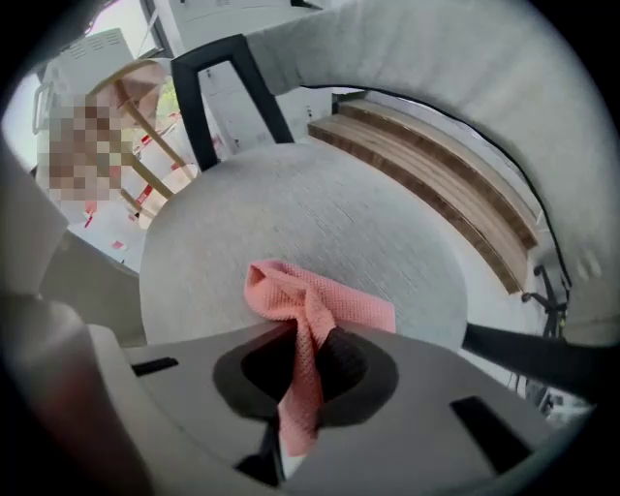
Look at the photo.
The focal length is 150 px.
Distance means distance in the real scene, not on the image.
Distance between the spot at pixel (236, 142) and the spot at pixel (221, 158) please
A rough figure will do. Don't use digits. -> seven inches
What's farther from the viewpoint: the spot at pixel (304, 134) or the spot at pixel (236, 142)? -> the spot at pixel (304, 134)
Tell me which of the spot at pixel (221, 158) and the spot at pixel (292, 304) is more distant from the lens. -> the spot at pixel (221, 158)
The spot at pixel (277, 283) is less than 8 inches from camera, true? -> yes
